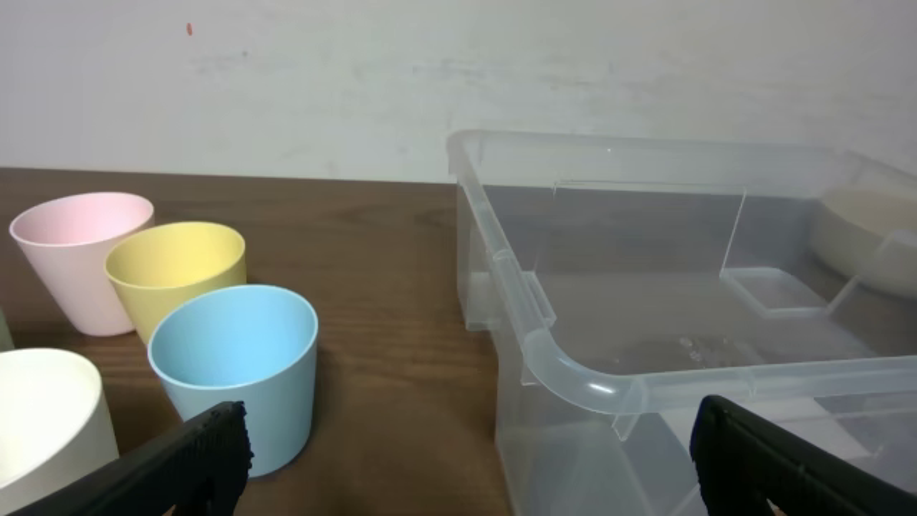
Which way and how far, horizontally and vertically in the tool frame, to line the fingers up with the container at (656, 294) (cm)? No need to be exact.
18 cm to the right; 15 cm down
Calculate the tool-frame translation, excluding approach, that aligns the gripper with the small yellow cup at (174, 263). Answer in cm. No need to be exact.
19 cm to the left; 7 cm down
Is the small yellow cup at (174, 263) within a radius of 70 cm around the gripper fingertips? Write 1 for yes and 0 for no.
1
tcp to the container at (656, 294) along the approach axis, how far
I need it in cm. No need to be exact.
~31 cm
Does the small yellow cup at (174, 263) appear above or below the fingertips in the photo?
above
